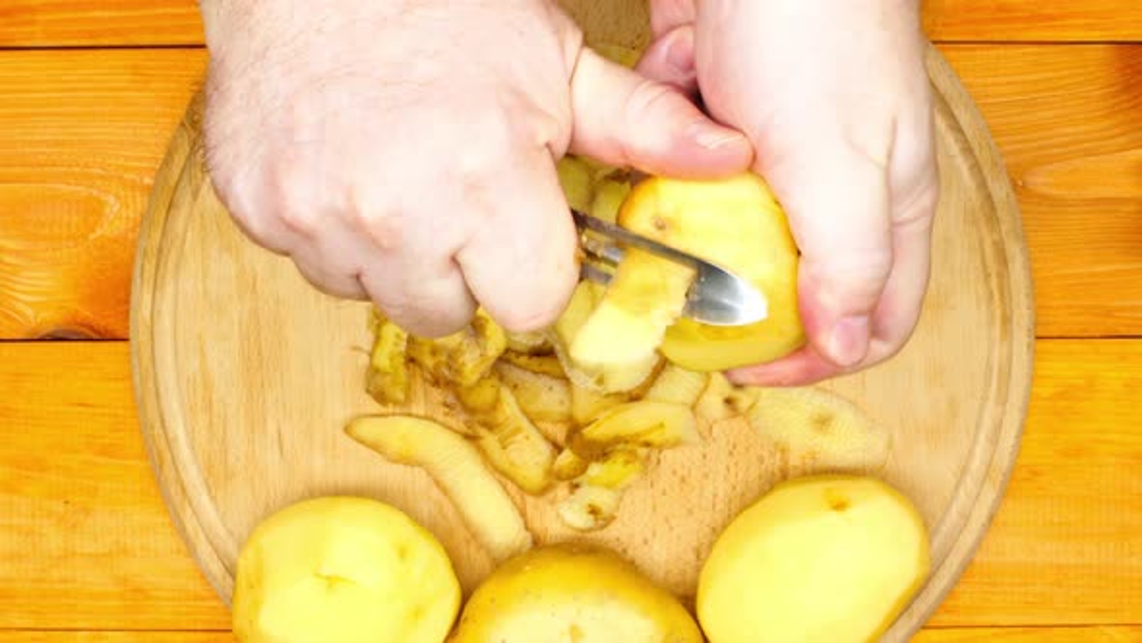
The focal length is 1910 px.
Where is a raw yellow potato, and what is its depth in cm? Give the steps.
Location: (734, 246)
Edge pixels: (690, 181), (767, 361)
Span in the image = √((767 − 690)² + (361 − 181)²) = 196 px
Actual span ≈ 6.2 cm
Depth = focal length × actual span ÷ span in the image = 1910 × 6.2 ÷ 196 = 60.4 cm
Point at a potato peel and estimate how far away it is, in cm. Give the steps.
Location: (450, 477)
Edge pixels: (359, 417), (531, 545)
Span in the image = √((531 − 359)² + (545 − 417)²) = 214 px
Actual span ≈ 8.2 cm
Depth = focal length × actual span ÷ span in the image = 1910 × 8.2 ÷ 214 = 73.2 cm
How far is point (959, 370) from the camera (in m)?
0.73
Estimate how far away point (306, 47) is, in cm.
56.5
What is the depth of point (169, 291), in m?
0.73
